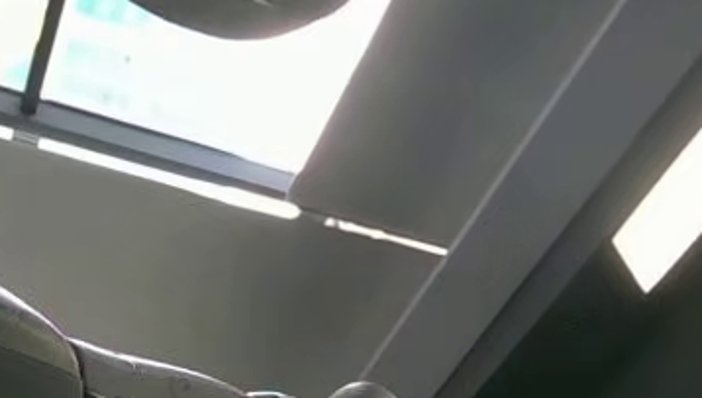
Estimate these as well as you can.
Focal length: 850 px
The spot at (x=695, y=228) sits 2.27 metres from the camera.
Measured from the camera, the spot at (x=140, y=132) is 2.96 metres away.
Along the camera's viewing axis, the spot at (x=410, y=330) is 3.36 metres out.
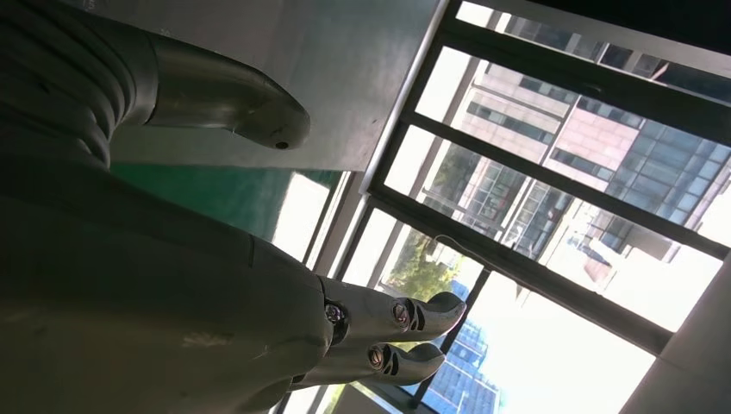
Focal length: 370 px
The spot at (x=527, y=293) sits 2.29 metres from the camera.
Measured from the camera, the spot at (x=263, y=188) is 0.54 metres away.
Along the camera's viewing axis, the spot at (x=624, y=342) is 2.07 metres out.
